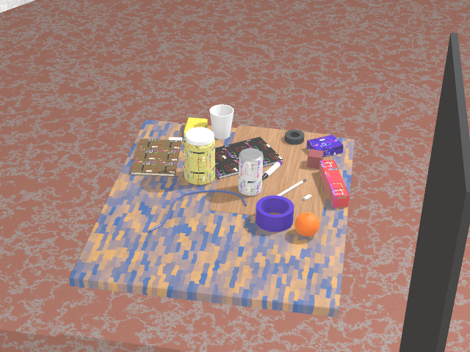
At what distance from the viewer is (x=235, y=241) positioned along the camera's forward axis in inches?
93.25

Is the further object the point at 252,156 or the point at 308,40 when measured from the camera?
the point at 308,40

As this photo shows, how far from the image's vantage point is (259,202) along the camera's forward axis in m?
2.432

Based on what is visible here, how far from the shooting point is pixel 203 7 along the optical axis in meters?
5.840

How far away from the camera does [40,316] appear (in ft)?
11.162

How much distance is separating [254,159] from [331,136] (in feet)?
1.260

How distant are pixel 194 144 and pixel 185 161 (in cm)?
7.6

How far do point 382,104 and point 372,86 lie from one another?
199 millimetres

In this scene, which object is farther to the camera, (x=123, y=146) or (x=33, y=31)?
(x=33, y=31)

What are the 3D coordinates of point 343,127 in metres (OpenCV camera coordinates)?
(0.548, -0.243, 4.600)

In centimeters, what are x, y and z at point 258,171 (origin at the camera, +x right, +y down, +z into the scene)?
(6.4, -1.3, 249.7)

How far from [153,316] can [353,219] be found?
103.5cm

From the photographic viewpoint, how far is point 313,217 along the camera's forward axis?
2366 mm

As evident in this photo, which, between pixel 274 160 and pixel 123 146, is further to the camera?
pixel 123 146

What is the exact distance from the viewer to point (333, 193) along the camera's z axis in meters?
2.491

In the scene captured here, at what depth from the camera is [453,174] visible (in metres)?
2.174

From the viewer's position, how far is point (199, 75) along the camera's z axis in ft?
16.563

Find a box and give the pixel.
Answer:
(326,145)
